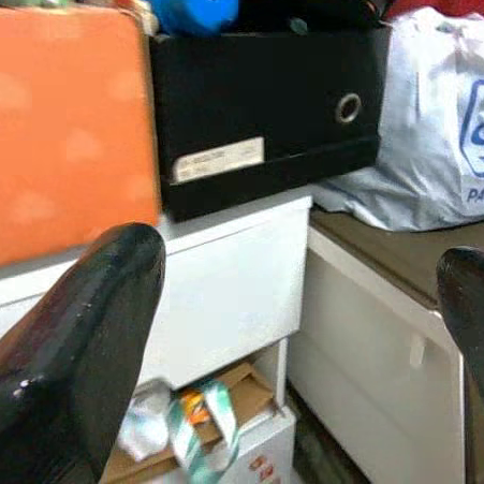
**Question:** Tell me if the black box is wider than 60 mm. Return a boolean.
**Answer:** True

